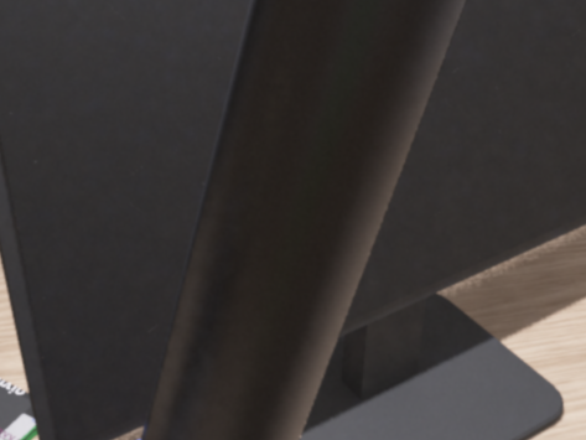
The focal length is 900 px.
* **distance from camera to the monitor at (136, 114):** 17.0 inches.
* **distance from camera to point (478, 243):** 25.7 inches.
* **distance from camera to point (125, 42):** 16.1 inches.
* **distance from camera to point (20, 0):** 14.6 inches.
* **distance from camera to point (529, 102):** 23.8 inches.
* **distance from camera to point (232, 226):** 11.9 inches.
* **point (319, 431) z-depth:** 26.0 inches.
